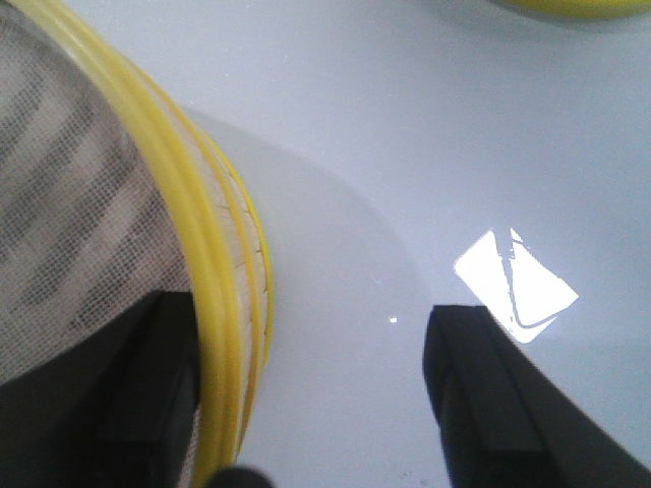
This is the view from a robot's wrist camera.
1. Quick one: depth of the surface at (125, 441)? (in cm) Answer in JSON.
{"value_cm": 6.6}
2. So how far away from us is the surface at (413, 41) in this picture? (in cm) Answer in JSON.
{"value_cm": 24.2}
3. Estimate depth: the surface at (497, 32). (in cm) Answer in JSON.
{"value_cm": 24.4}
4. The surface at (98, 234) further away than the surface at (285, 70)? Answer in JSON.
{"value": false}
